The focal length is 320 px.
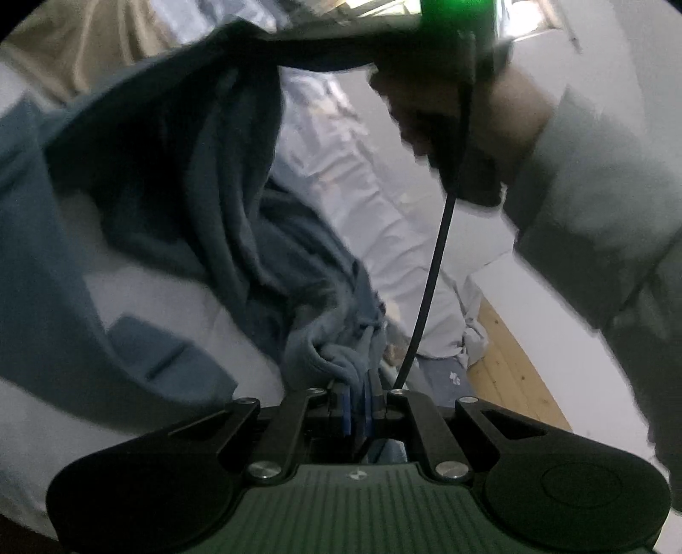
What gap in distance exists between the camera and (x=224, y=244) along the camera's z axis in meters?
0.238

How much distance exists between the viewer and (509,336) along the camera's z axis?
136.3 centimetres

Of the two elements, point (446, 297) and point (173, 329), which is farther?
point (446, 297)

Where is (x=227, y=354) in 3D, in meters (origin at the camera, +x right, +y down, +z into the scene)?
(-0.101, 0.043, 0.232)

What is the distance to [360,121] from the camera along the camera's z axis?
1.167 meters

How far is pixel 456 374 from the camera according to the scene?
1.112 metres

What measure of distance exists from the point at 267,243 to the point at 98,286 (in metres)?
0.203

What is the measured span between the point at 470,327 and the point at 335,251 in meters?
1.018

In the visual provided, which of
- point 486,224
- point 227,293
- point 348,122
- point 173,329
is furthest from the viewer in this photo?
point 486,224

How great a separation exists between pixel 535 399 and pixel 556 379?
0.140 meters

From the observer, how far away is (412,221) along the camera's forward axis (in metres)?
1.340

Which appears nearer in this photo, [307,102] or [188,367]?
[188,367]

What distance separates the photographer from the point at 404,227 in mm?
1163

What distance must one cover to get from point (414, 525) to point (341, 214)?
36.24 inches

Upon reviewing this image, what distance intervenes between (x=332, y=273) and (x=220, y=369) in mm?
262

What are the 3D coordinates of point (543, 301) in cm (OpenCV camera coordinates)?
(94.2, 1.2, 142.1)

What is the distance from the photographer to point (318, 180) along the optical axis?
0.856 m

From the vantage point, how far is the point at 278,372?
28.8 centimetres

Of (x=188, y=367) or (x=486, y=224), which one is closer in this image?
(x=188, y=367)

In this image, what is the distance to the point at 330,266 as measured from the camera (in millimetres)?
429

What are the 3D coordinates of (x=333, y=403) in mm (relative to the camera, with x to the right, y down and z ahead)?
(-8, 36, 107)

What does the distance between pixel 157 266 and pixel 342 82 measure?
1337mm

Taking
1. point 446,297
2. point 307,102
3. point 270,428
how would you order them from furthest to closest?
point 446,297, point 307,102, point 270,428
